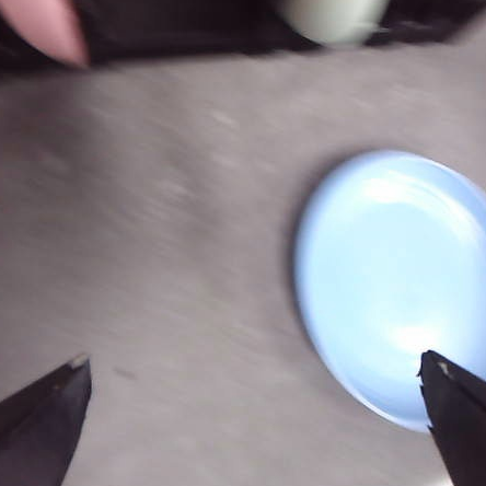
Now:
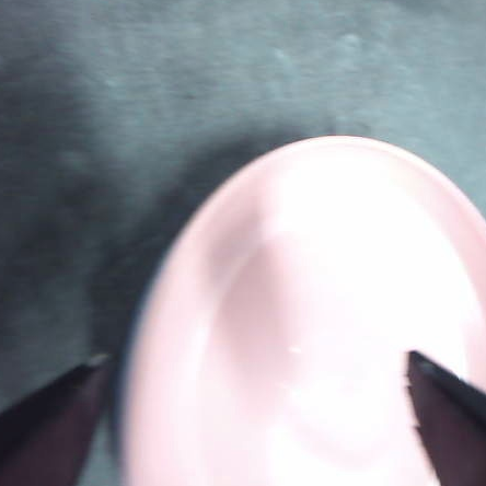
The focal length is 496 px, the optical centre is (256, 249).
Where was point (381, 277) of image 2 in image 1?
[430, 229]
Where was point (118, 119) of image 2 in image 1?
[289, 146]
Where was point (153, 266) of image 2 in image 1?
[307, 219]
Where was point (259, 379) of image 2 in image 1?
[361, 276]
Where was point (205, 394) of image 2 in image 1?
[335, 280]
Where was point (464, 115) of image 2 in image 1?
out of view
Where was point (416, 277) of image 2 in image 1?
[452, 230]
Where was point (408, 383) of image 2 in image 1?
on the gripper
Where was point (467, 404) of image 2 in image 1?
on the gripper
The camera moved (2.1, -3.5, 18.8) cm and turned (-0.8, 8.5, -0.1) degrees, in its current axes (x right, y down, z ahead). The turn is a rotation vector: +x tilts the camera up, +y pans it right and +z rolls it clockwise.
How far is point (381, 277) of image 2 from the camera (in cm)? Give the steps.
Same point in image 1: (430, 229)
Lens distortion: small
Without the rotation = (430, 229) rotated by (0.8, -8.5, 0.1) degrees = (351, 223)
Parallax in y = 223 − 277 = -54 px
Pixels from centre = 223 − 249 = -26 px
Depth = (focal length × move down − pixels from centre × move ahead) / parallax = (496 × (-3.5) − (-26) × 18.8) / (-54) = (-1736 − (-488.8)) / (-54) = -1247.2 / (-54) = 23.1 cm
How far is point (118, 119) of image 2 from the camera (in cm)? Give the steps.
Same point in image 1: (289, 146)
Lens distortion: small
Without the rotation = (289, 146) rotated by (0.8, -8.5, 0.1) degrees = (215, 139)
Parallax in x = 215 − 118 = 97 px
Pixels from centre = 215 − 256 = -41 px
Depth = (focal length × move right − pixels from centre × move ahead) / parallax = (496 × 2.1 − (-41) × 18.8) / 97 = (1041.6 − (-770.8)) / 97 = 1812.4 / 97 = 18.7 cm
